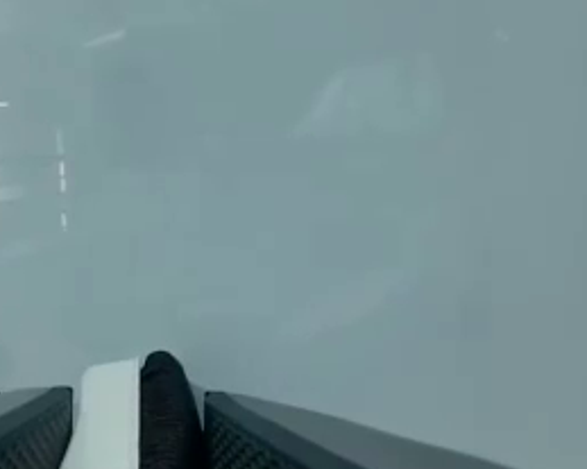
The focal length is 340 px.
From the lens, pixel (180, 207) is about 115 millimetres away.
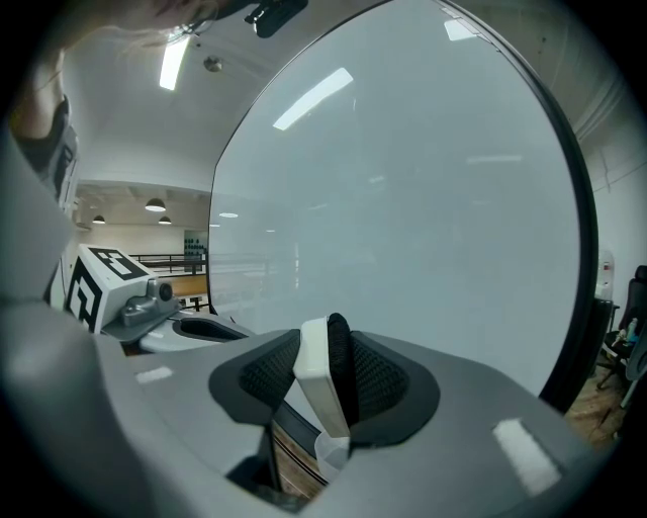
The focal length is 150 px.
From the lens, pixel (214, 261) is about 664 millimetres away.
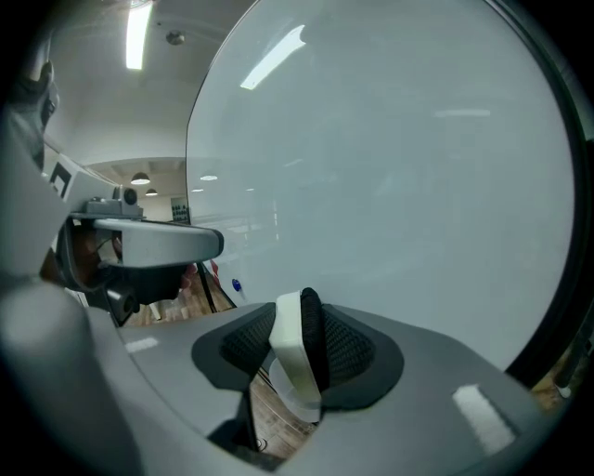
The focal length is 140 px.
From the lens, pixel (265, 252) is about 183 millimetres away.
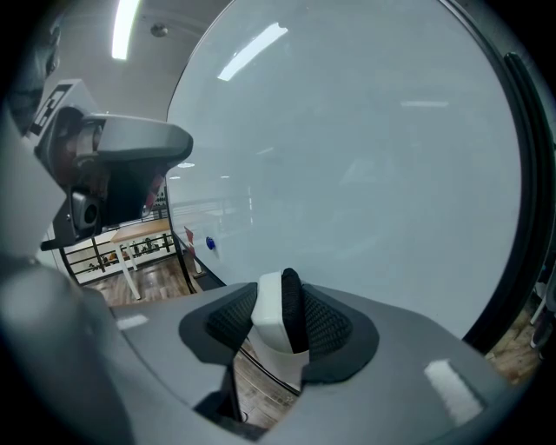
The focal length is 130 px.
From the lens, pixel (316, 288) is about 95 millimetres away.
